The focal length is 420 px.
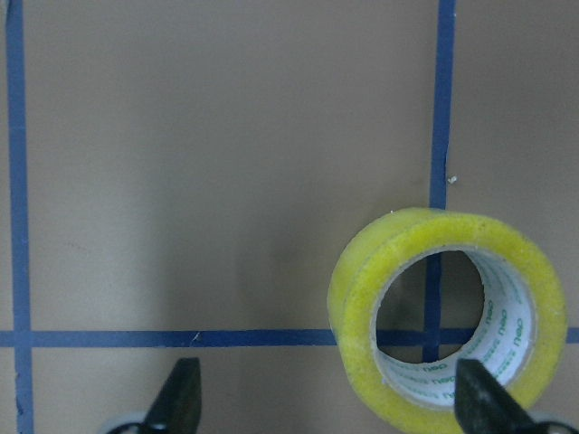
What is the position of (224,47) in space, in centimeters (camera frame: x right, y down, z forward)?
(-3.8, -9.6, 23.5)

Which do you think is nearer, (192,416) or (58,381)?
(192,416)

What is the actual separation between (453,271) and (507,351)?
5.2 cm

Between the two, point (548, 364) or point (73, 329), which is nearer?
point (548, 364)

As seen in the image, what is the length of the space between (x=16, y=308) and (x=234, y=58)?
19.0 cm

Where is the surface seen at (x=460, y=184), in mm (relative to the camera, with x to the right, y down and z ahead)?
(99, -20, 247)

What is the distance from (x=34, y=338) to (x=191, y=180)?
130 millimetres

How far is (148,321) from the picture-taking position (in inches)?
9.63

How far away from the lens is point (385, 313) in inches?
9.88

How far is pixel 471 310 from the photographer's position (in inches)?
9.97

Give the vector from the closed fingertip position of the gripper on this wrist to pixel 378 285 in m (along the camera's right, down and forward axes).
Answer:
(0.029, -0.026, 0.041)

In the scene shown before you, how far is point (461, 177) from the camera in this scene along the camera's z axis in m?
0.246

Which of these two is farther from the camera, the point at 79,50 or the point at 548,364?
the point at 79,50

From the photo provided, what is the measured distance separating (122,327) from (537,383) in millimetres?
224

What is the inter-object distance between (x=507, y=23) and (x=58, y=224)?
281 mm

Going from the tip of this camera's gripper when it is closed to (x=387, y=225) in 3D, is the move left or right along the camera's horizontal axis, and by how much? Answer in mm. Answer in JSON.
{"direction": "right", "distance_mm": 38}

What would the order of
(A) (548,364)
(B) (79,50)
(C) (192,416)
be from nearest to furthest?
(C) (192,416) < (A) (548,364) < (B) (79,50)

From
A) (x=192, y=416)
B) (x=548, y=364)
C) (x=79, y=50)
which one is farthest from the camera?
(x=79, y=50)

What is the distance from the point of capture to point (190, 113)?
23.7 centimetres

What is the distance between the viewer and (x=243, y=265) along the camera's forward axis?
0.245 m

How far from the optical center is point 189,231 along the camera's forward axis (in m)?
0.242

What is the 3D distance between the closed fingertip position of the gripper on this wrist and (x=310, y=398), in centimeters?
10.5

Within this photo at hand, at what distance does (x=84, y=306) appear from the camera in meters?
0.242

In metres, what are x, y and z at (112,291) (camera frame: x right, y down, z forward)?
(-0.104, 0.042, 0.242)

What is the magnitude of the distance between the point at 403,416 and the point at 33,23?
0.936ft

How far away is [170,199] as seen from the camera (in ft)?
0.787

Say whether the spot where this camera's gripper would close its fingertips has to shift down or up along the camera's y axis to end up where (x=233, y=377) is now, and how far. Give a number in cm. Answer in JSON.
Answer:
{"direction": "down", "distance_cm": 3.7}
